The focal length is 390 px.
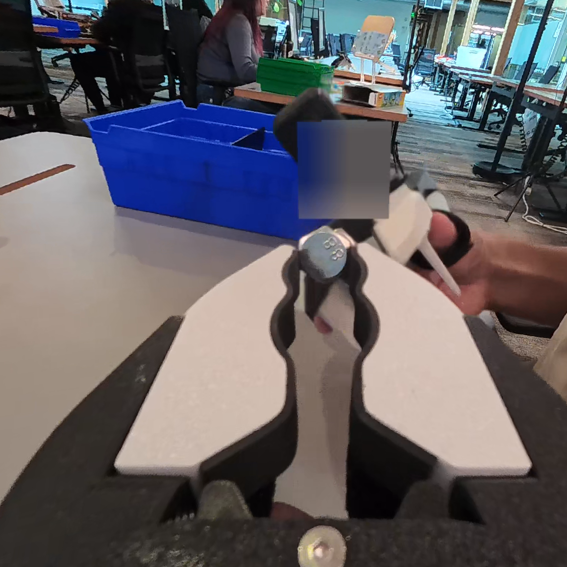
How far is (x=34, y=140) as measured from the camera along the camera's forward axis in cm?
74.7

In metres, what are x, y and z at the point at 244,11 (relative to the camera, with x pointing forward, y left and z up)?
(1.971, 0.177, 1.348)

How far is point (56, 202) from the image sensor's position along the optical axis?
0.523 m

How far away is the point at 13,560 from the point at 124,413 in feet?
0.077

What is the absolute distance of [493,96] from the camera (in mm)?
4434

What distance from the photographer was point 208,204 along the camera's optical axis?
0.479 m

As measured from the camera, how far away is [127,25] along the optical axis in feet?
10.343

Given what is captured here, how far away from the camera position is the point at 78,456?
6.9cm

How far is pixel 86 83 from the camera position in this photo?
352.8cm

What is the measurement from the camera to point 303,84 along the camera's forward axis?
65.33 inches

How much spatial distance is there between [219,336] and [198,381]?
0.013 m

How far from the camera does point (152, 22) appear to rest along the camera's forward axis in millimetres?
3269

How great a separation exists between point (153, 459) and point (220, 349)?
0.026 metres

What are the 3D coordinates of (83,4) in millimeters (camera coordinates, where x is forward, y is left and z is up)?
(4944, 2323, 3299)

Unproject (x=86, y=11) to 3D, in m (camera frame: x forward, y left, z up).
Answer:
(4.934, 2.286, 3.220)

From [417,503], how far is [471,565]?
0.011m
